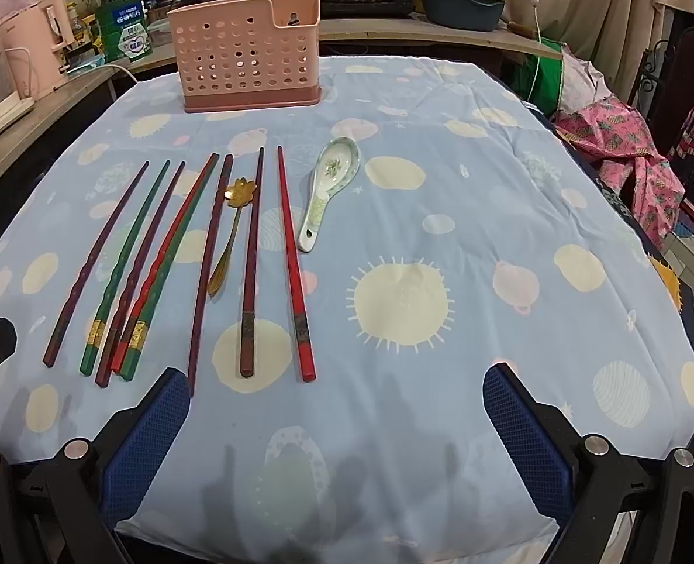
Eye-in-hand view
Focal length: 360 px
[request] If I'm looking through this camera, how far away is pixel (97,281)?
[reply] Around 9.2 in.
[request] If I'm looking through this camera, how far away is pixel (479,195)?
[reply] Around 11.4 in.
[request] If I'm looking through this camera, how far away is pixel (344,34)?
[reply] Around 25.4 in.
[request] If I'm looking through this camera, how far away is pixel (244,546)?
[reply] Around 5.3 in.
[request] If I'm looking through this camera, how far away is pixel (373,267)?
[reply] Around 9.4 in.
